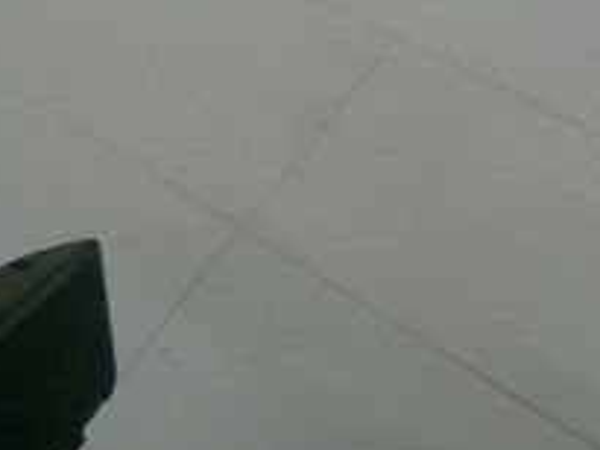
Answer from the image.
Give me the range from the camera to point (449, 121). Measure in cm.

21.5 cm

Does point (4, 287) sit beyond the 10 cm mark from the camera? Answer yes or no.

no

Need depth of point (188, 372) from the camera. Measure in cm.

18.8 cm

Point (54, 48) — depth in cm?

24.9 cm

